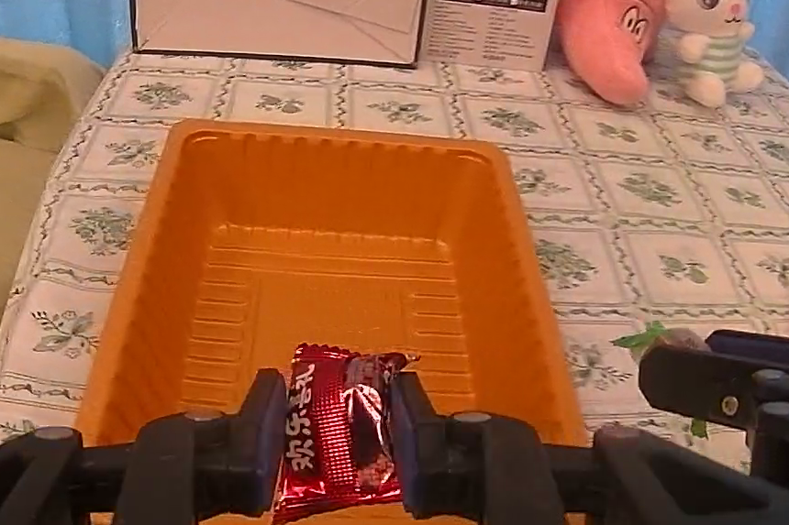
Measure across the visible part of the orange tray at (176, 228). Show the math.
Actual size ≈ 21.7 cm
Edges: (118, 282), (542, 281)
Size in pixels = √((542 - 118)² + (282 - 281)²) = 424 px
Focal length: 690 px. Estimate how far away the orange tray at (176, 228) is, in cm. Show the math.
Depth = focal length × actual size / size in pixels = 690 × 21.7 / 424 = 35.3 cm
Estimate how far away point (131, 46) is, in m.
0.633
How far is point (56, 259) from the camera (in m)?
0.415
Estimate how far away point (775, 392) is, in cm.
13.5
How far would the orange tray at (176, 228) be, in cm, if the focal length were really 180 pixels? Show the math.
Depth = focal length × actual size / size in pixels = 180 × 21.7 / 424 = 9.2 cm
